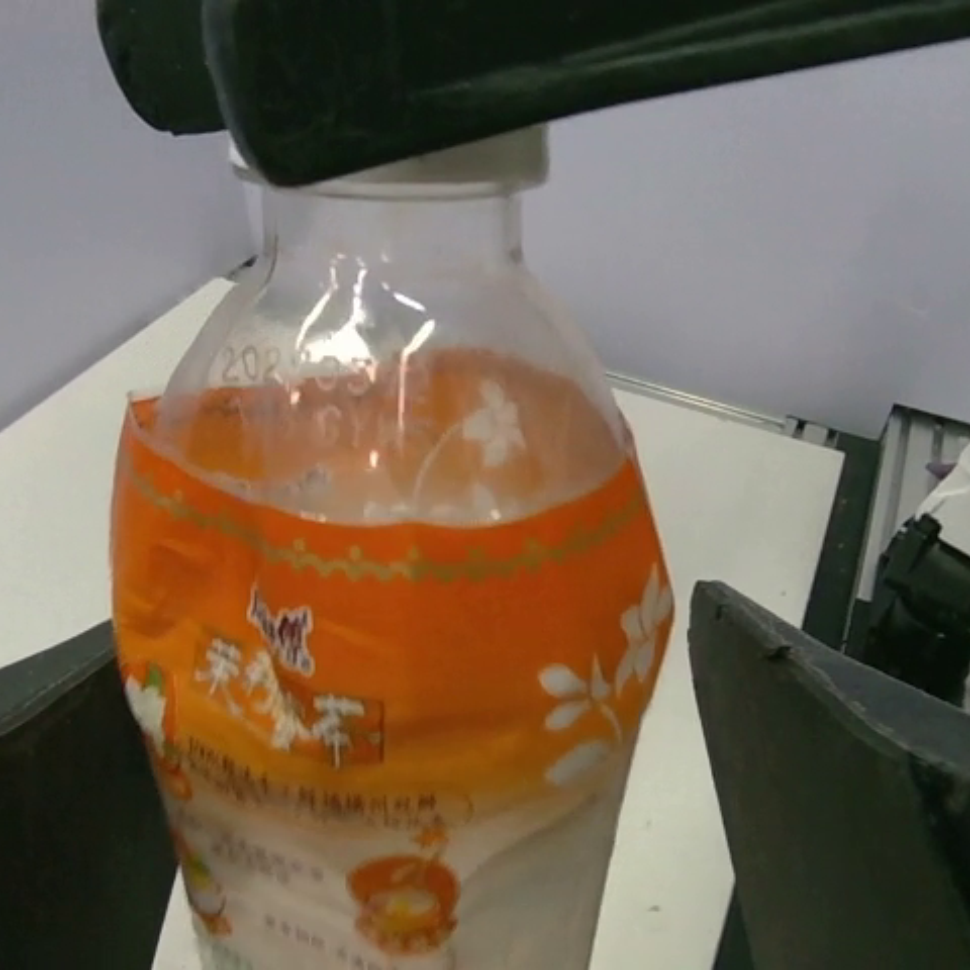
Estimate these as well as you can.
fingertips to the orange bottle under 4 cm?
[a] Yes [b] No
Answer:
b
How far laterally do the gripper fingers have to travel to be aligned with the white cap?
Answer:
right: 0.7 cm
